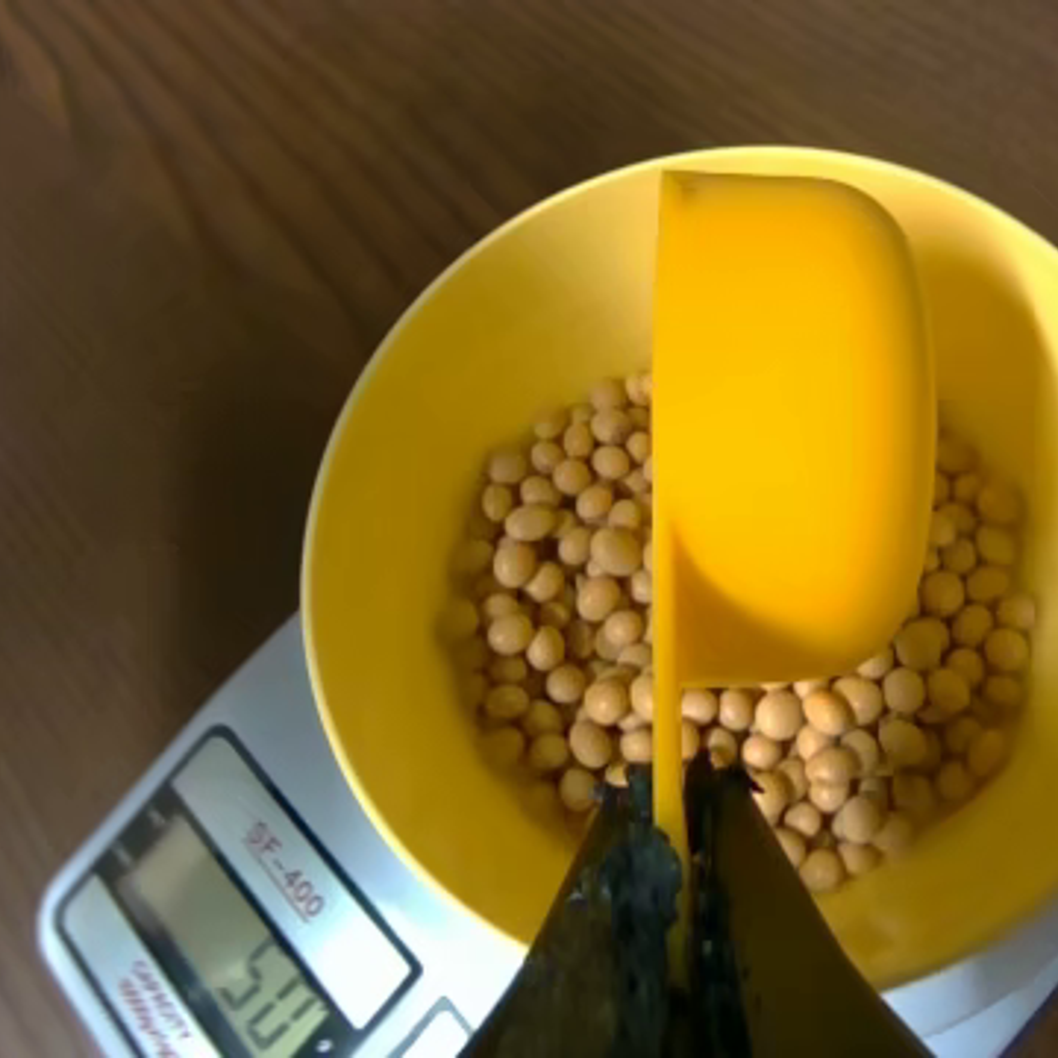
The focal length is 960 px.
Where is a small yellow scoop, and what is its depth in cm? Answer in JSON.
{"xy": [792, 357], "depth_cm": 9.2}
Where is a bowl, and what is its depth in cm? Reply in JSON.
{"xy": [524, 324], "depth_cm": 16.0}
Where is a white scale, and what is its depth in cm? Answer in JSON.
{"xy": [251, 938], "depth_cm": 18.5}
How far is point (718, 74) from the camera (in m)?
0.258
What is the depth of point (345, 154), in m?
0.272
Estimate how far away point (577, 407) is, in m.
0.176
